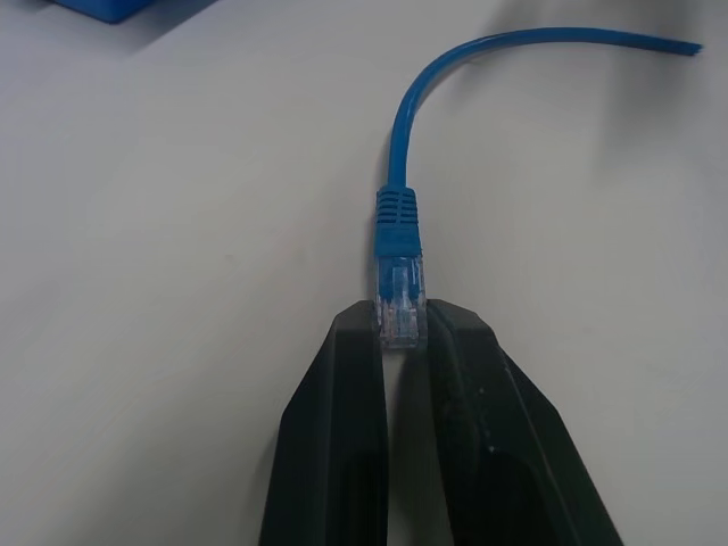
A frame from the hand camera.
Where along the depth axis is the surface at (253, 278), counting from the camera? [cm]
10.6
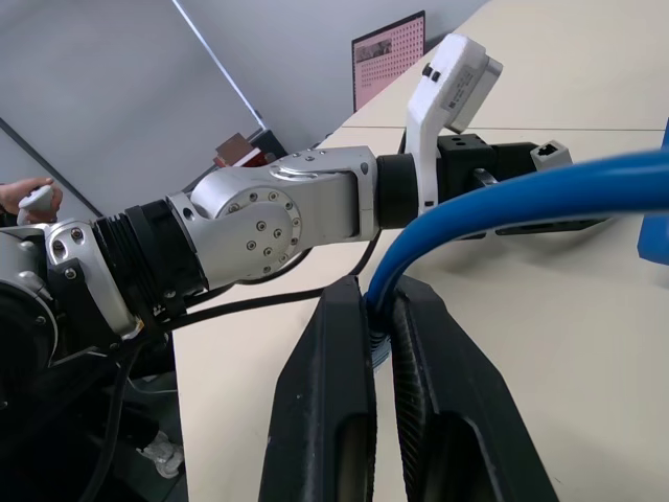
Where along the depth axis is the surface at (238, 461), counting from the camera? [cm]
26.2
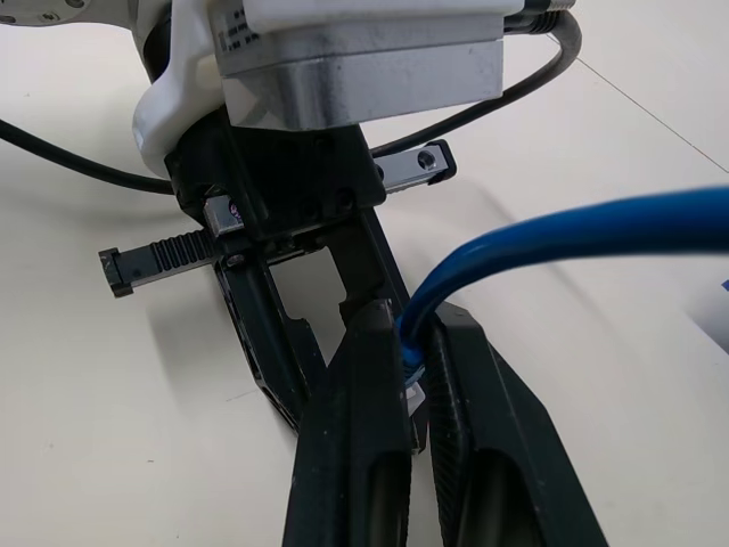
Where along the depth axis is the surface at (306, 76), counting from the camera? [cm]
6.7
